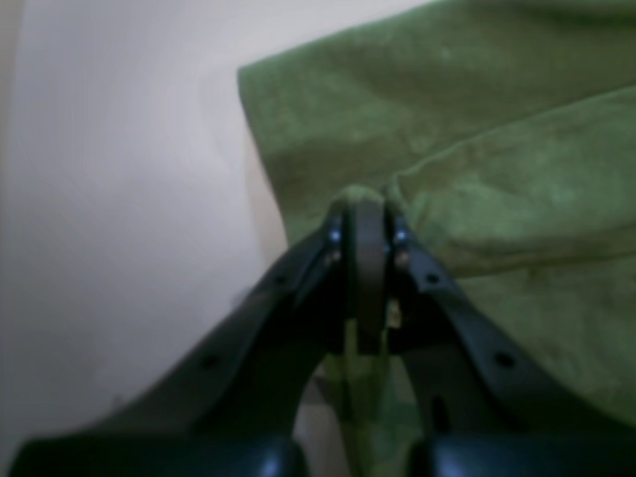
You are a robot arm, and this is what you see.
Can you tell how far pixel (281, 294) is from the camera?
80 mm from the camera.
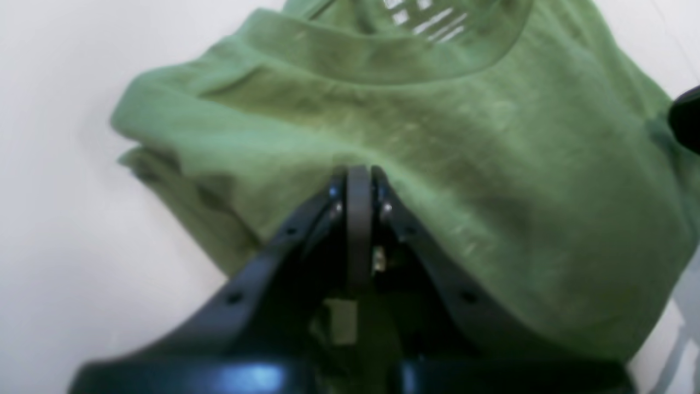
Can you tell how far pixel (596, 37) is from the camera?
166 mm from the camera.
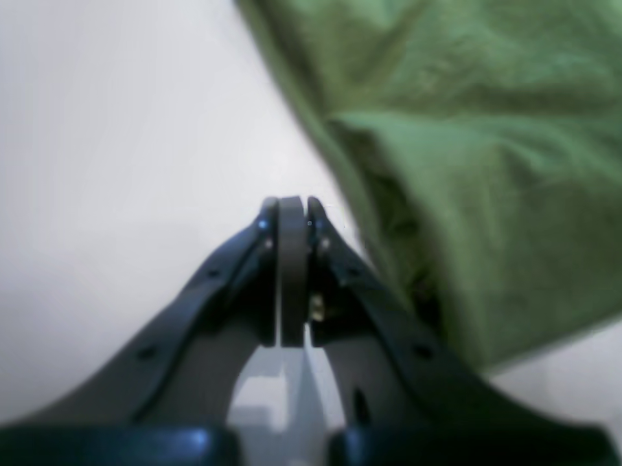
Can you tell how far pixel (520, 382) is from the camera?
133 mm from the camera.
